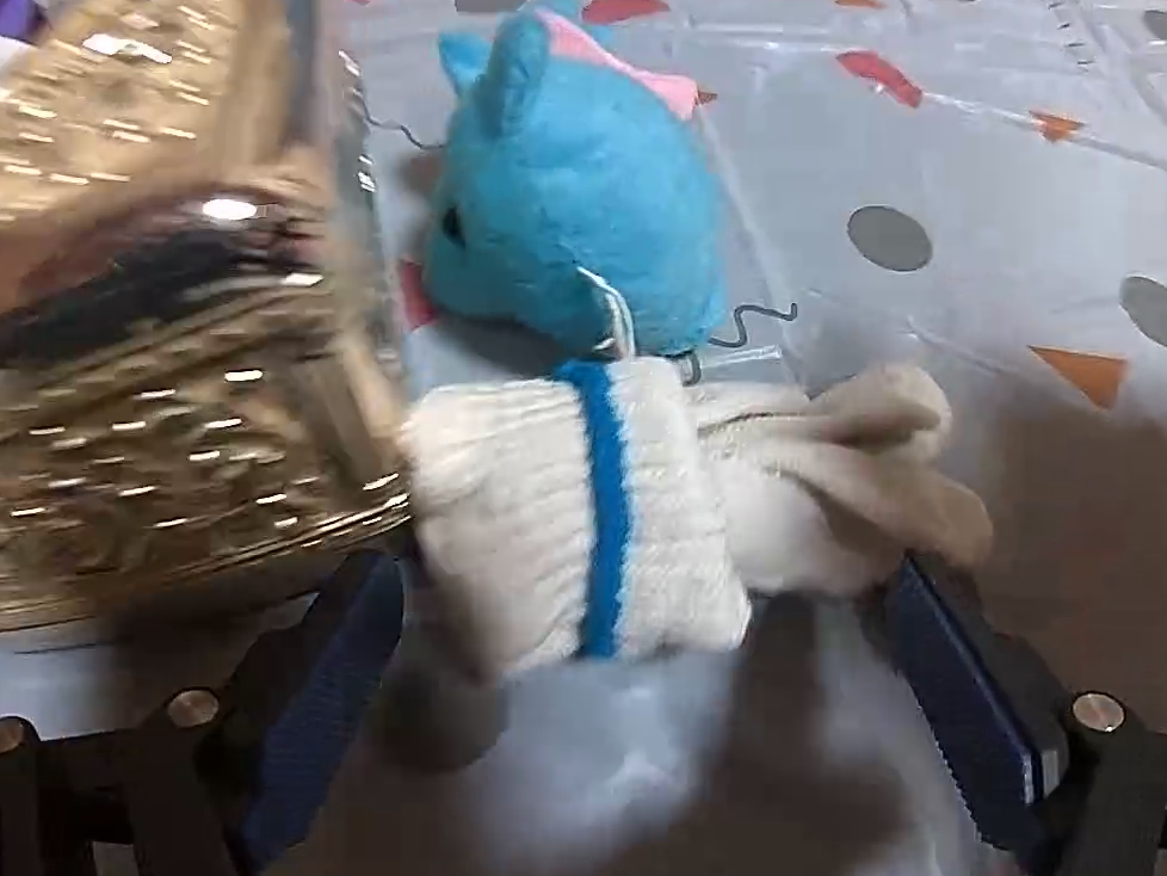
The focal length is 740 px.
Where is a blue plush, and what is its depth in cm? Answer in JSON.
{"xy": [566, 167], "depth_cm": 13.4}
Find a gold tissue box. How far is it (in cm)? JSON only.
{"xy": [68, 356], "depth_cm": 6.7}
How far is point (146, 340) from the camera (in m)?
0.072
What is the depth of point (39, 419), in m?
0.070
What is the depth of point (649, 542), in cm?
11.2
